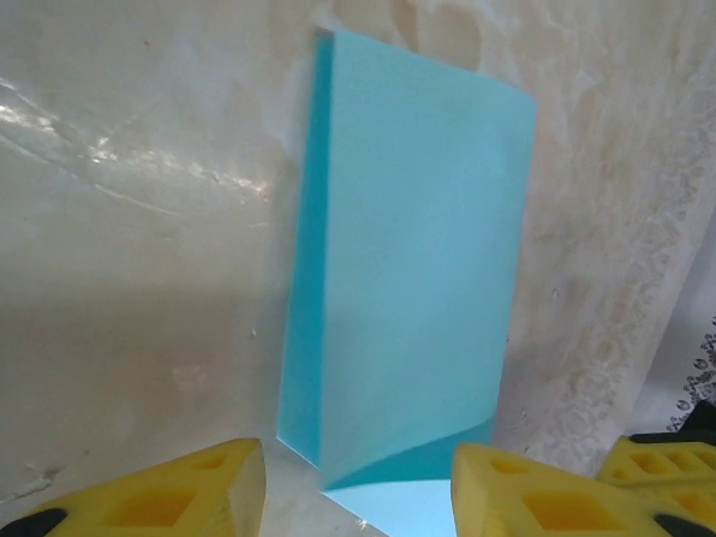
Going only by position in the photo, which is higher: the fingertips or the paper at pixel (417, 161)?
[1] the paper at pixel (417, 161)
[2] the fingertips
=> 1
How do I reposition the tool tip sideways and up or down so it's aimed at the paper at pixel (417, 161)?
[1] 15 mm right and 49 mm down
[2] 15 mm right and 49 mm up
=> 2
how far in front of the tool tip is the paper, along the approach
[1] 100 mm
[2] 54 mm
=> 2
